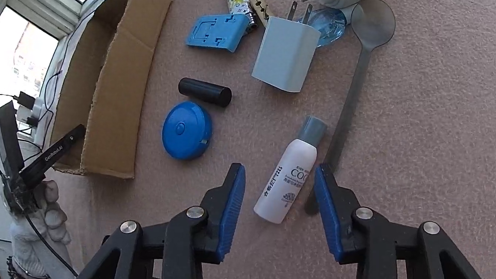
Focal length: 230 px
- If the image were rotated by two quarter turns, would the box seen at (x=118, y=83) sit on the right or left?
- Right.
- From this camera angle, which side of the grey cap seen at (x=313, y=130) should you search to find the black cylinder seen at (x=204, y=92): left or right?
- Left.
